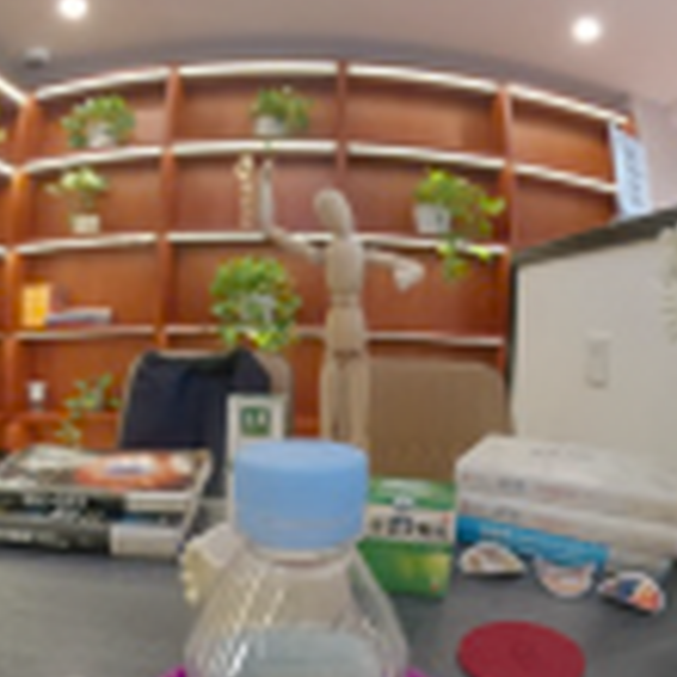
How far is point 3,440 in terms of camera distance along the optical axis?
2.408 metres

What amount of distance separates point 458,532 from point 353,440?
0.451 feet

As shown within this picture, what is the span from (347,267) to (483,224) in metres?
2.178

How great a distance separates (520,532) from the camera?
455mm

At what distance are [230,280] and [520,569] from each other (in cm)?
212.7

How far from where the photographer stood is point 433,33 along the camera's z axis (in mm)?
2298

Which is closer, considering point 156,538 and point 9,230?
point 156,538

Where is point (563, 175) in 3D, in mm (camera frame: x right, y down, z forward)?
(1160, -884, 2525)

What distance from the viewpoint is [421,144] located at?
8.523ft

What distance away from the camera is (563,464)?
0.494 m

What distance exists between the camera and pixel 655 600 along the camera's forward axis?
0.343 meters

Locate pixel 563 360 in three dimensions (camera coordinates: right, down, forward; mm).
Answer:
(507, 31, 1143)

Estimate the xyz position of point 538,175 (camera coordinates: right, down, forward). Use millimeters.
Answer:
(1021, -867, 2534)

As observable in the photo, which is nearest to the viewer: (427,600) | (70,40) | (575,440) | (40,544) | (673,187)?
(427,600)

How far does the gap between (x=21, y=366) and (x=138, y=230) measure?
91.6cm

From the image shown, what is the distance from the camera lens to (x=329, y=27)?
90.25 inches

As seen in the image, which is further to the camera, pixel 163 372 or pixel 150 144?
pixel 150 144

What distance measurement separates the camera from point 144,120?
2.508 m

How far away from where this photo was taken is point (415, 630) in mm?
327

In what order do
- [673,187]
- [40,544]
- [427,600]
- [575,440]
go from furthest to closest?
[673,187] > [575,440] > [40,544] > [427,600]

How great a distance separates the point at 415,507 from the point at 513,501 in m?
0.141

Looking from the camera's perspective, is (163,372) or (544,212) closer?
(163,372)
